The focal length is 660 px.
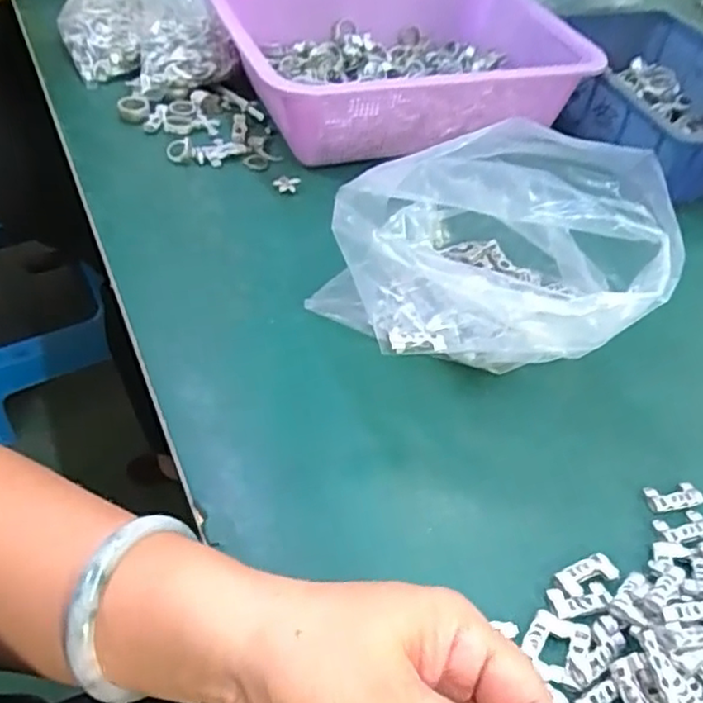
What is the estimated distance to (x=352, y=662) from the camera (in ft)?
0.64

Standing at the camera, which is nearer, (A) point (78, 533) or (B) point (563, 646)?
(A) point (78, 533)

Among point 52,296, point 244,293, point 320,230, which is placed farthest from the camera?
point 52,296

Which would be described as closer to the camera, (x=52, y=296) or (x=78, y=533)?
(x=78, y=533)

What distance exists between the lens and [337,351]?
1.374 feet

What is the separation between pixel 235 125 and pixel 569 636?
1.552 feet

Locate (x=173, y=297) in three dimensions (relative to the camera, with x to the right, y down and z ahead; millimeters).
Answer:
(-116, -34, 435)

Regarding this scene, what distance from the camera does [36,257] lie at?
1.24 m

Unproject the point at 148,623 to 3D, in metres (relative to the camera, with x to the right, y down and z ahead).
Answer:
(-0.068, 0.092, 0.219)

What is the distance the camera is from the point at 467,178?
1.320 feet

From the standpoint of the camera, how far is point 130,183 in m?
0.51

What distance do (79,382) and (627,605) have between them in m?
1.04

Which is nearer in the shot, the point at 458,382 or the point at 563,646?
the point at 563,646

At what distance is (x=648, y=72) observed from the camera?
2.169ft

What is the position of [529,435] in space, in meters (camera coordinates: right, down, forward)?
(0.106, 0.050, 0.382)

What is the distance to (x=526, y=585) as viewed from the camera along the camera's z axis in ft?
1.01

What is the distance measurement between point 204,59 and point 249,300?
287 millimetres

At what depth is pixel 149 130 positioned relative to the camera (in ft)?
1.86

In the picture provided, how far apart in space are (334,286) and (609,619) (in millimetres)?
251

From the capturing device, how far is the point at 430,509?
0.34 m

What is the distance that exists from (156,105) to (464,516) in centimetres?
44.4

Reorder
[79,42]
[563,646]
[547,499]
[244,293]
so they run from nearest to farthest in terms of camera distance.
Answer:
[563,646] → [547,499] → [244,293] → [79,42]

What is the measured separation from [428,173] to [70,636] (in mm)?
302
